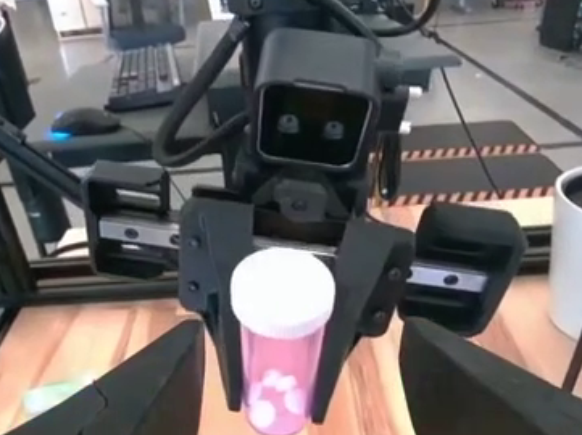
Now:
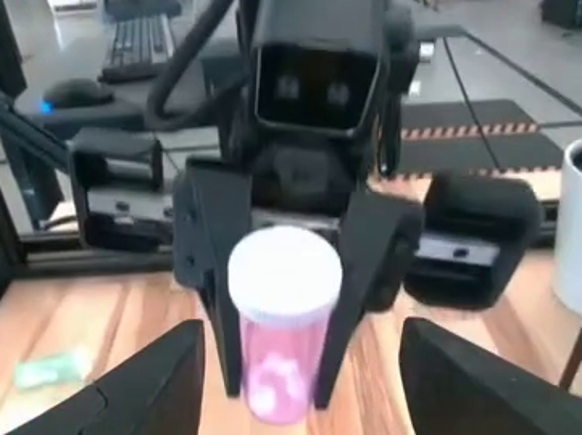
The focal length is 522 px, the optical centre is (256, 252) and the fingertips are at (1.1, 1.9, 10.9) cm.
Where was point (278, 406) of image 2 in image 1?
[277, 420]
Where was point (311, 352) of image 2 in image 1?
[309, 367]
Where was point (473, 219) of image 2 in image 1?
[461, 248]
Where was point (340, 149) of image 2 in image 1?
[336, 182]
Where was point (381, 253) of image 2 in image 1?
[375, 278]
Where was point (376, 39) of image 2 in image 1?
[368, 82]
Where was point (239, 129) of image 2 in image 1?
[242, 162]
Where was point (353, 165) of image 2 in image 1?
[349, 197]
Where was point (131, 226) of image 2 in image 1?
[139, 252]
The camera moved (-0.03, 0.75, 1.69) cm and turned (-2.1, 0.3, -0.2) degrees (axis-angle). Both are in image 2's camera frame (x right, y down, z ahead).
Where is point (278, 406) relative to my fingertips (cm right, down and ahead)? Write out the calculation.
Same point in image 1: (277, 420)
Lens distortion: small
Without the rotation = (277, 420) rotated by (2.1, -0.3, 0.2) degrees = (273, 399)
Shift in y = 399 − 406 = -7 px, too small to triangulate
Depth ≈ 15.3 cm
Right of the camera = (x − centre x) × depth / focal length = (278 − 256) × 15.3 / 522 = 0.6 cm
Down from the camera = (y − centre y) × depth / focal length = (406 − 252) × 15.3 / 522 = 4.5 cm
From the fingertips = (right, down, depth) − fingertips = (0.6, 4.5, 15.3) − (1.1, 1.9, 10.9) = (-0.5, 2.6, 4.4) cm
Between the fingers? no
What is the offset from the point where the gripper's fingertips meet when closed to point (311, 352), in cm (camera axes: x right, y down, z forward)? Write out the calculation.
Same point in image 1: (309, 367)
Lens distortion: small
Without the rotation = (309, 367) rotated by (2.1, -0.3, 0.2) degrees = (305, 347)
Shift in x = 305 − 311 = -6 px, too small to triangulate
Depth ≈ 13.5 cm
Right of the camera = (x − centre x) × depth / focal length = (311 − 256) × 13.5 / 522 = 1.4 cm
Down from the camera = (y − centre y) × depth / focal length = (352 − 252) × 13.5 / 522 = 2.6 cm
From the fingertips = (right, down, depth) − fingertips = (1.4, 2.6, 13.5) − (1.1, 1.9, 10.9) = (0.3, 0.7, 2.6) cm
Between the fingers? no
